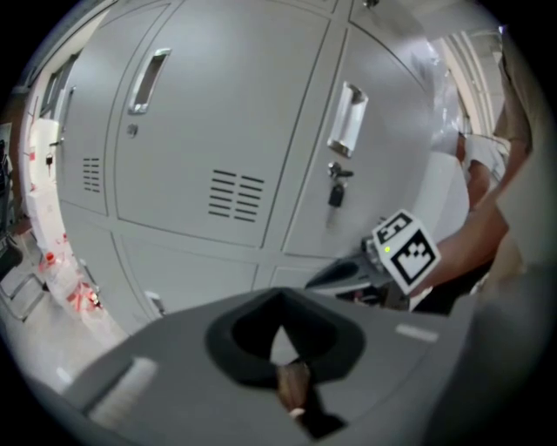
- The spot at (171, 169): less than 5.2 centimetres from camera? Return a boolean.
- false
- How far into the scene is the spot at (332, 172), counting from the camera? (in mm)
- 162 millimetres
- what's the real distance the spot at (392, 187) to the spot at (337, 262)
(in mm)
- 174 millimetres
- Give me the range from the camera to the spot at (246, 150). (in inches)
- 5.3 inches
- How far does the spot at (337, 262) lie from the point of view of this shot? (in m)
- 0.228 metres
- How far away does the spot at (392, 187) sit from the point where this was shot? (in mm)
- 191 millimetres
